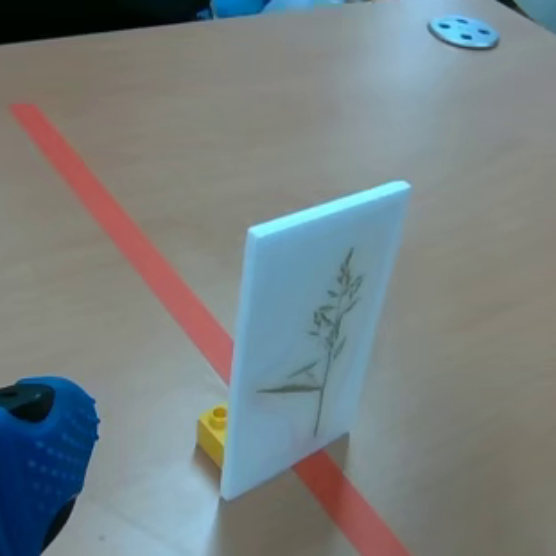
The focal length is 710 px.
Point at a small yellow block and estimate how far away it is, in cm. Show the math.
Position in the image: (212, 424)
Endpoints: (212, 409), (212, 460)
Apparent size = 460 - 409 = 51 px
Actual size ≈ 2.5 cm
Depth = focal length · actual size / apparent size = 710 · 2.5 / 51 = 34.8 cm
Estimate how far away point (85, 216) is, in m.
0.443
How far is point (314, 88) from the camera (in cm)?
61.0
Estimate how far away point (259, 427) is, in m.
0.300
